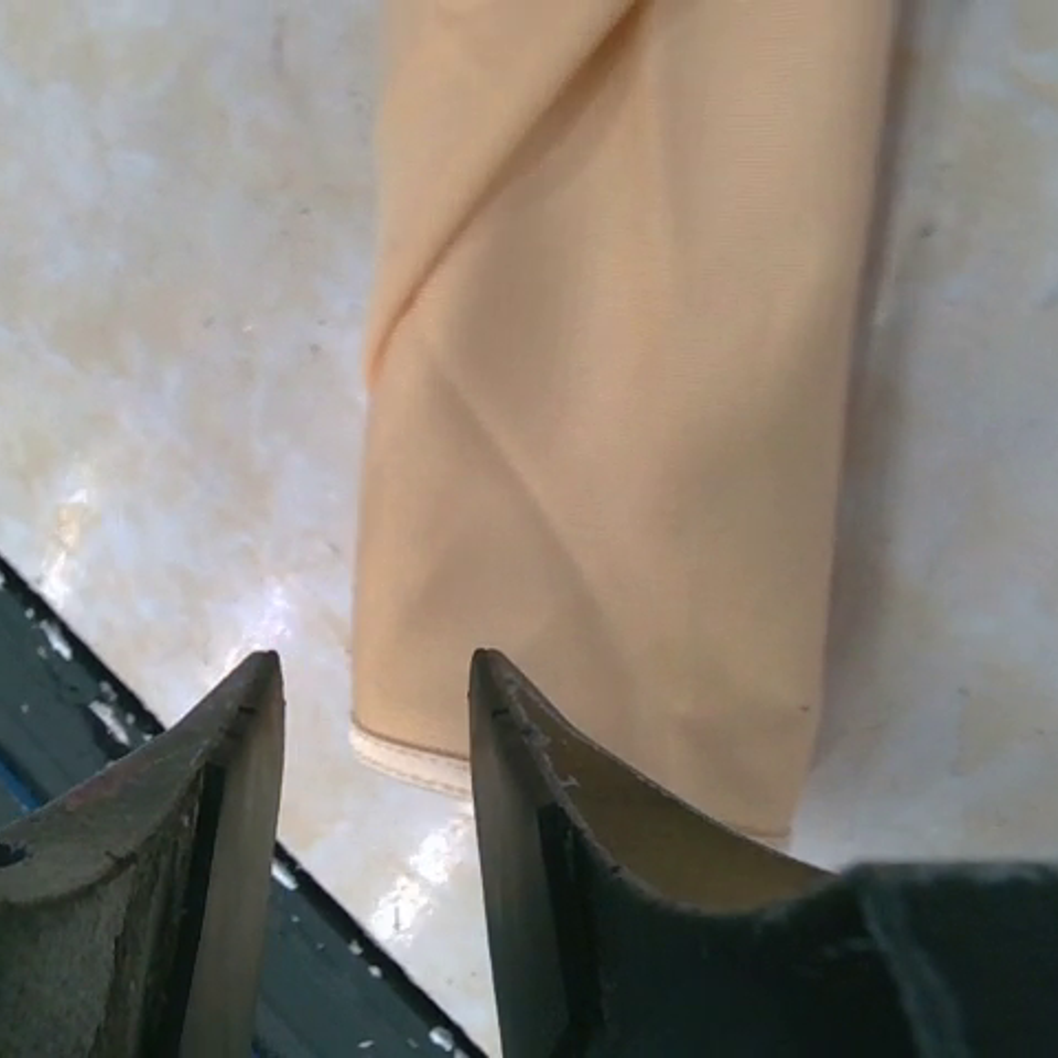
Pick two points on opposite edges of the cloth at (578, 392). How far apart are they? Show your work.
Actual size ≈ 7.7 cm
Endpoints: (369, 369), (840, 421)
Apparent size = √((840 − 369)² + (421 − 369)²) = 474 px
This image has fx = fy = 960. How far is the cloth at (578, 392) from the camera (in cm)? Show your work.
Distance from the camera = focal length × actual size / apparent size = 960 × 7.7 / 474 = 15.6 cm
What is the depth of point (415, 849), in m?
0.223
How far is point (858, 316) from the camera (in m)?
0.146
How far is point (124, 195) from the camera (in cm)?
22.3
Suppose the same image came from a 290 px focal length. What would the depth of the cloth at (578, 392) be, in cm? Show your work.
Distance from the camera = focal length × actual size / apparent size = 290 × 7.7 / 474 = 4.7 cm
